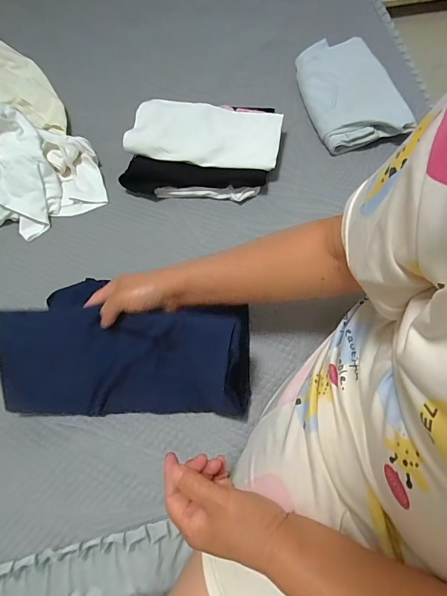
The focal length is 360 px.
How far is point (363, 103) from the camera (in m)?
0.70
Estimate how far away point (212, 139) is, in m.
0.65
